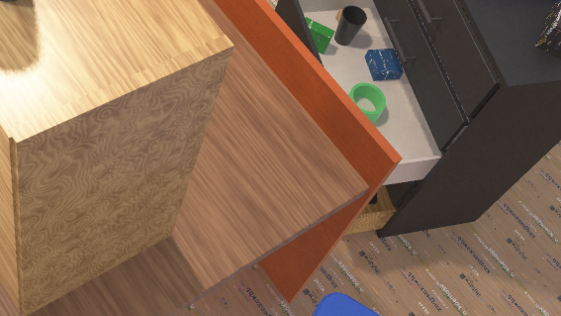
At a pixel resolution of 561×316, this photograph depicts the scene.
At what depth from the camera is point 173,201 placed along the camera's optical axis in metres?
1.207

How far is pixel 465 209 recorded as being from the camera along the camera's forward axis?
2142mm

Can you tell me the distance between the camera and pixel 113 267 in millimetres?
1281

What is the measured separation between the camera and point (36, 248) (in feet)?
3.337

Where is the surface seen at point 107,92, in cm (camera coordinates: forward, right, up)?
(83.1, -18.4, 6.9)

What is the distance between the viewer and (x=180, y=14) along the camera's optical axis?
91.1cm

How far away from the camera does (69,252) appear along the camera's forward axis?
1.104 meters

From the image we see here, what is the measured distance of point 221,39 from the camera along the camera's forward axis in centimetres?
90.7

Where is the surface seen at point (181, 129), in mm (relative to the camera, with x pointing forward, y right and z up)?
(1005, -126, 37)

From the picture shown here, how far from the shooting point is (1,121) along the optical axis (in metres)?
0.782

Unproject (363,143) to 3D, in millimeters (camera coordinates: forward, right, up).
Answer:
(1444, 150, 27)

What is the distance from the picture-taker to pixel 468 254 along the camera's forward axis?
86.46 inches
